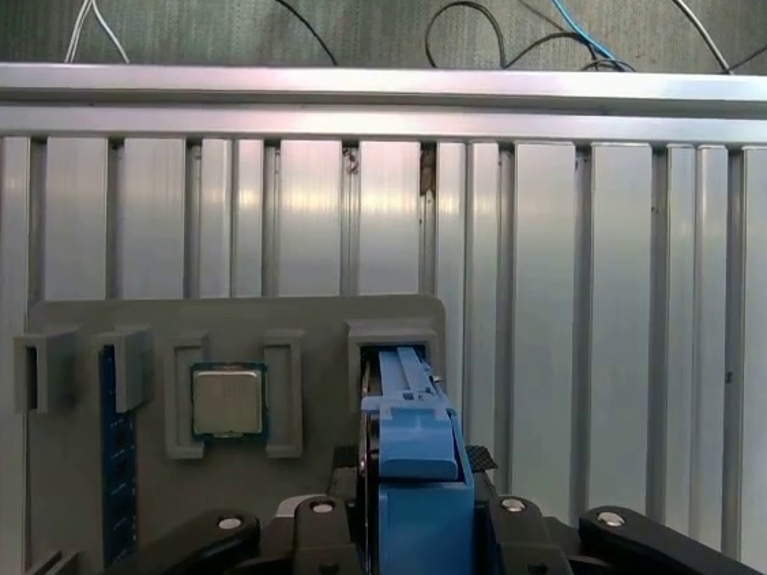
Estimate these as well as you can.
<question>Which direction, left or right, in the image should the small square chip near (x=228, y=401) be carried to place it onto the blue strip?
(A) right
(B) left</question>
<answer>B</answer>
<question>If a bug swapped left and right in a detector, which object would it wrongly call the right one, the blue strip or the small square chip near (x=228, y=401)?
(A) the small square chip
(B) the blue strip</question>
<answer>B</answer>
